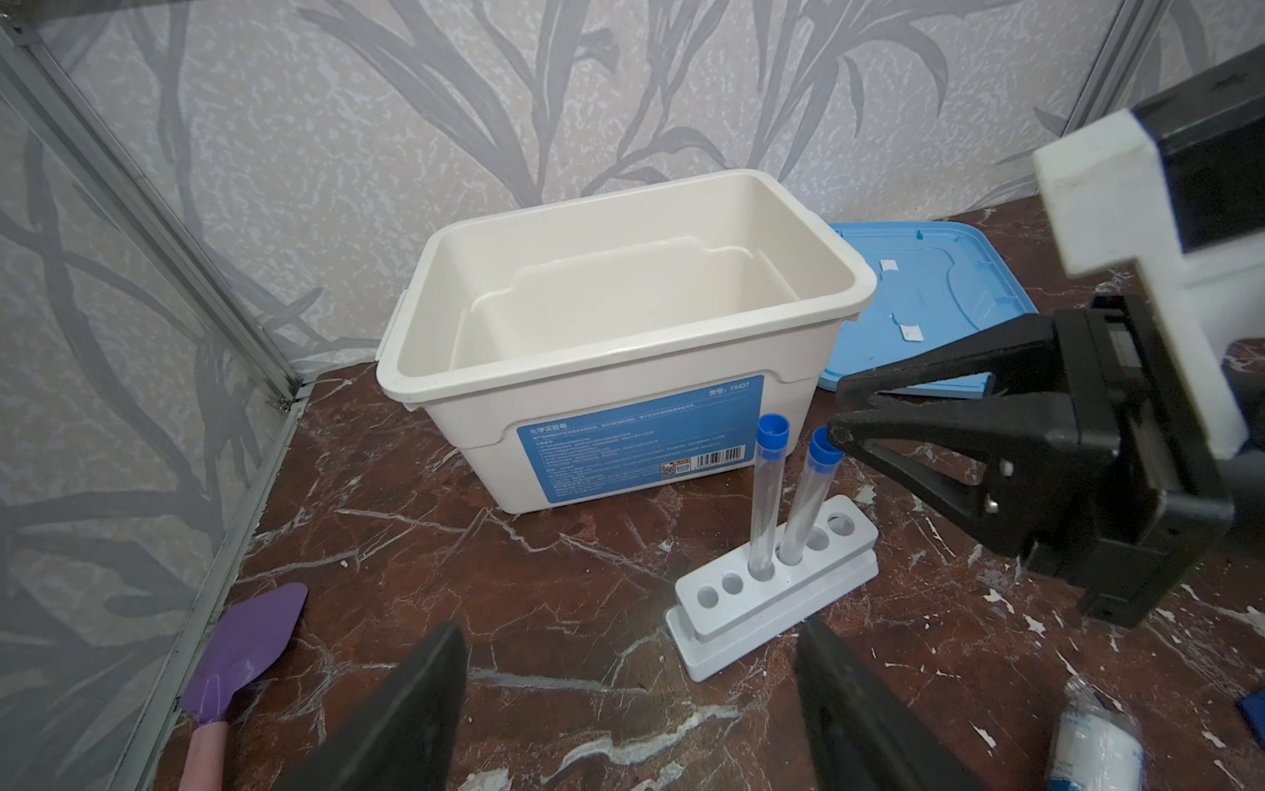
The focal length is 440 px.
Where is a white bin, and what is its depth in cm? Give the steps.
Location: (621, 364)
Opposite edges: (383, 389), (874, 289)
Span in the image = √((874 - 383)² + (389 - 289)²) = 501 px
Actual span ≈ 30.6 cm
Depth = focal length × actual span / span in the image = 440 × 30.6 / 501 = 26.9 cm
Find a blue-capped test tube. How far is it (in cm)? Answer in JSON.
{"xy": [775, 426], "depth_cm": 22.6}
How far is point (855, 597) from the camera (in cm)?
32.0
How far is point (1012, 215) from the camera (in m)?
0.660
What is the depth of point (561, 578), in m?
0.355
